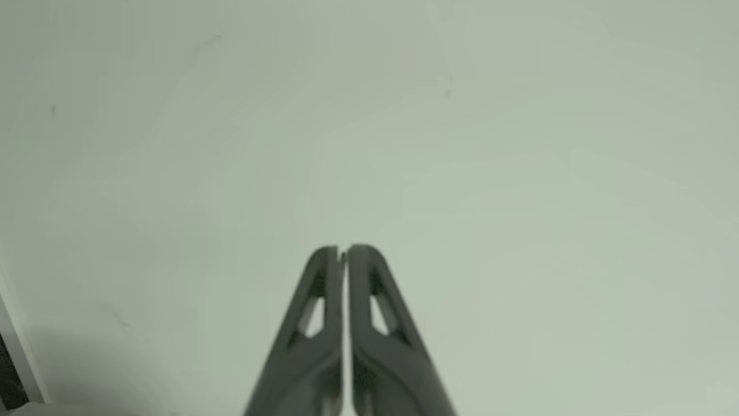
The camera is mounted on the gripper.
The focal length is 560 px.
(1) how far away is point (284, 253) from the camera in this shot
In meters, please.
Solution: 0.665
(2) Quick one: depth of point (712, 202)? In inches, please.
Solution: 25.6
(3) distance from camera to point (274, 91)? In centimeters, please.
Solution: 56.2
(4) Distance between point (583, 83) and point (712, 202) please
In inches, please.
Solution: 8.8
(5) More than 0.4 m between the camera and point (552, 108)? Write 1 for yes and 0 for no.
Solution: 1
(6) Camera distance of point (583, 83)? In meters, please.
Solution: 0.576
